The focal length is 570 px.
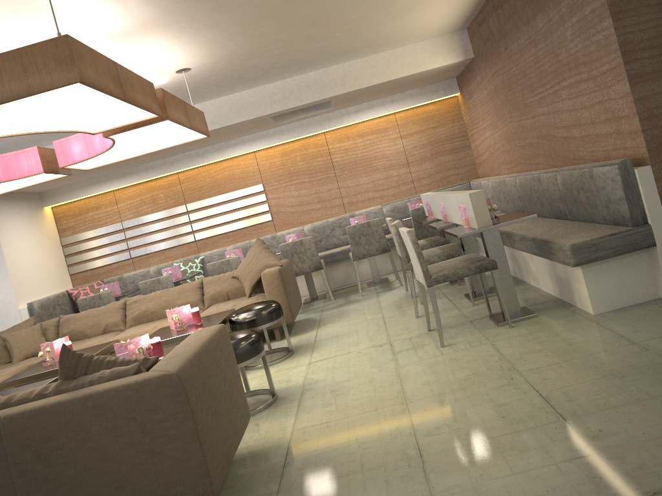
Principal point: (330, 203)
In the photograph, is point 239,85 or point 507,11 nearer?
point 507,11

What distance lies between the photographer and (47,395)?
7.19 feet

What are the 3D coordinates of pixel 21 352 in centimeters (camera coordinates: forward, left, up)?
(519, 281, -136)

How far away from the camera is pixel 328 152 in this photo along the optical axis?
7588mm

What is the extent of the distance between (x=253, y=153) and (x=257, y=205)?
70cm

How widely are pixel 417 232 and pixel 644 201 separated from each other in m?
2.99

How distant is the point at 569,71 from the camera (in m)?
4.00

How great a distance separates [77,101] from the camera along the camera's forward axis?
2.95m

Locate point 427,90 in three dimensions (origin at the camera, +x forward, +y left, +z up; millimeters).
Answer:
(7349, -1243, 1454)

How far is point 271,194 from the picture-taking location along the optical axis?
762 centimetres

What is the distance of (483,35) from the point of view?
225 inches

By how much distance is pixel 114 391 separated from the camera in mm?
2049

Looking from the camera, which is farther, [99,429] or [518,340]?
[518,340]

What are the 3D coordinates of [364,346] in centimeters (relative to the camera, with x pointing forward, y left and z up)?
(409, -24, -103)

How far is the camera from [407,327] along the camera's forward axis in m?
4.30

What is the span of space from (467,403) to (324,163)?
5213 millimetres

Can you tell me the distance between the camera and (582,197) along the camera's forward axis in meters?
3.90

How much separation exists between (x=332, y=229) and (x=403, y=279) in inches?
52.9

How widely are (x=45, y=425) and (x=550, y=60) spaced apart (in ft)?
12.9

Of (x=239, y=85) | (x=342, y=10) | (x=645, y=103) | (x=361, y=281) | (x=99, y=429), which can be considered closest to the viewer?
(x=99, y=429)

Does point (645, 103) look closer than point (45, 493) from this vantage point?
No

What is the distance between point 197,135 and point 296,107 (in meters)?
1.74

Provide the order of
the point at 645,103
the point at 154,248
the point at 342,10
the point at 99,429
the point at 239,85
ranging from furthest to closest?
1. the point at 154,248
2. the point at 239,85
3. the point at 342,10
4. the point at 645,103
5. the point at 99,429
